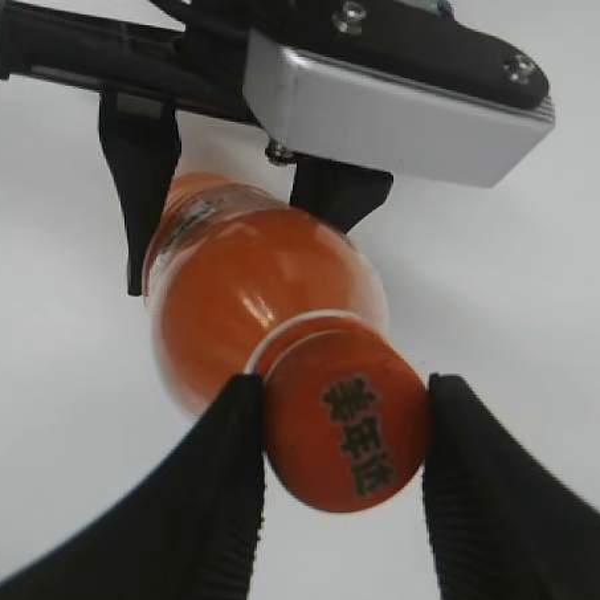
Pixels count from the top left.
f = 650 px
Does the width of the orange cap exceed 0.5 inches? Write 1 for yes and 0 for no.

1

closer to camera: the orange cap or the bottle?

the orange cap

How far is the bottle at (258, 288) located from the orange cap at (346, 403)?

2 inches

